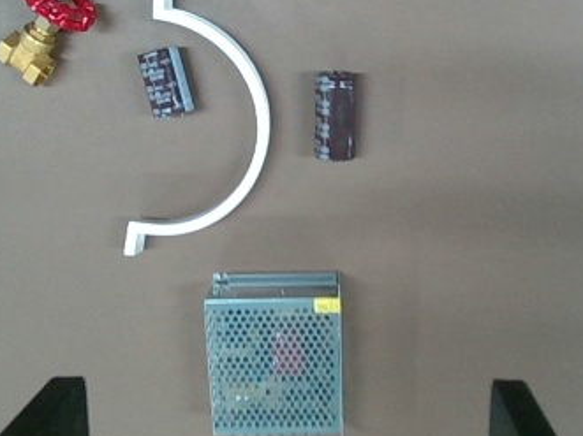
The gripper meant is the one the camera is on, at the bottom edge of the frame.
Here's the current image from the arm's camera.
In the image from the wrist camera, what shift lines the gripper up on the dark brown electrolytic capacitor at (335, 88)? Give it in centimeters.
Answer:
Right 1.3 cm, up 8.3 cm
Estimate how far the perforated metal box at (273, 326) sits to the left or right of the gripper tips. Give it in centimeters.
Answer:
Left 3.2 cm
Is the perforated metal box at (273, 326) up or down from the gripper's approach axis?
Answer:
Down
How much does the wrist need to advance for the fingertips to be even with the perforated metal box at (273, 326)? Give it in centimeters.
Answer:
Approximately 32.4 cm
